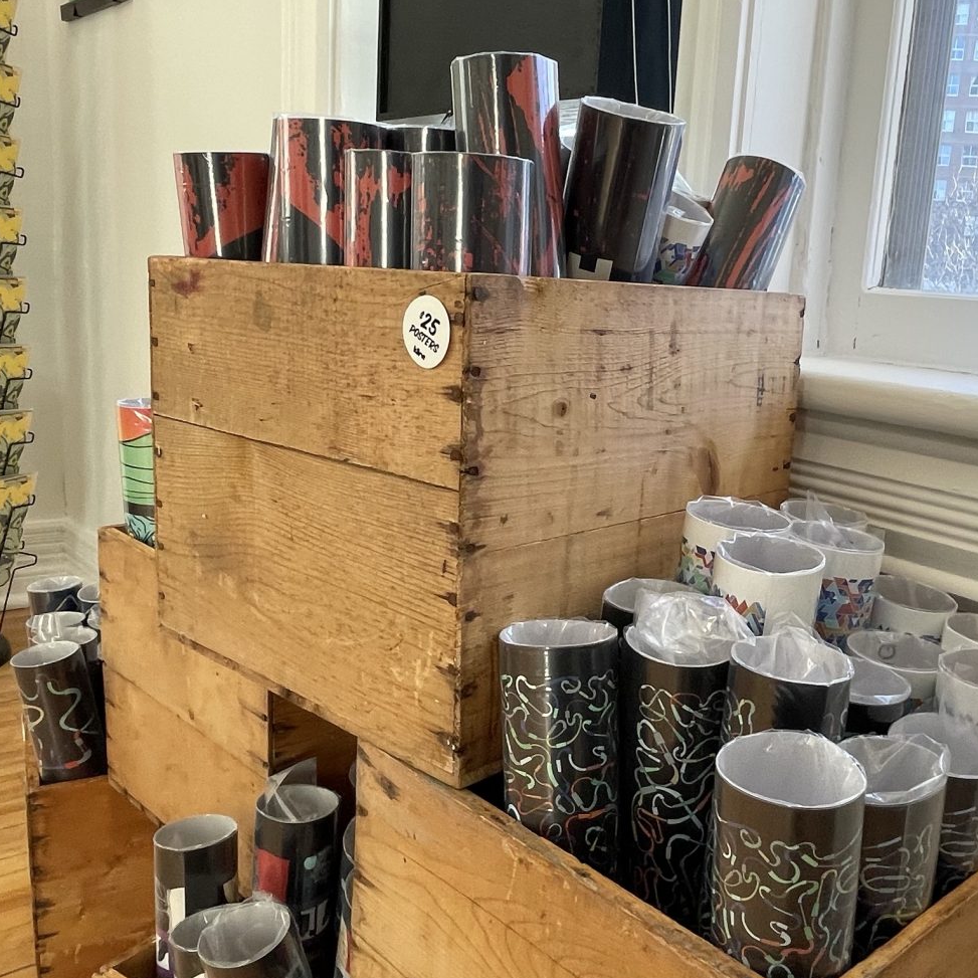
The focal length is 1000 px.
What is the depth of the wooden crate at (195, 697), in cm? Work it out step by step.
Edges: (99, 563), (353, 805)
Real size ≈ 37.6 cm
Size in the image = √((353 - 99)² + (805 - 563)²) = 351 px
Depth = focal length × real size / size in the image = 1000 × 37.6 / 351 = 107.1 cm
